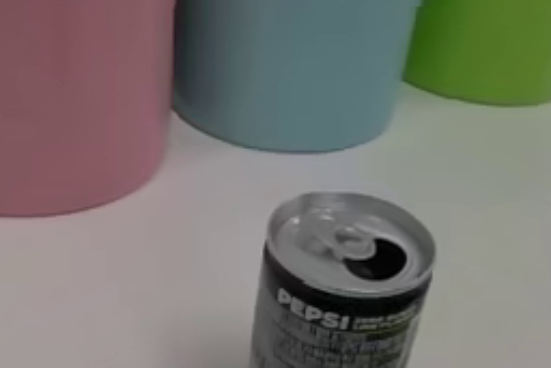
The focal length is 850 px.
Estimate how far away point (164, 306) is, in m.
0.38
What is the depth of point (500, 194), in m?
0.48
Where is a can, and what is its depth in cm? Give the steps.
Location: (334, 354)
Edges: (249, 341), (405, 363)
Size in pixels = sqrt((405 - 249)**2 + (363 - 341)**2) = 158 px
Real size ~ 5.1 cm
Depth = focal length * real size / size in pixels = 850 * 5.1 / 158 = 27.4 cm
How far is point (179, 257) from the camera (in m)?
0.41
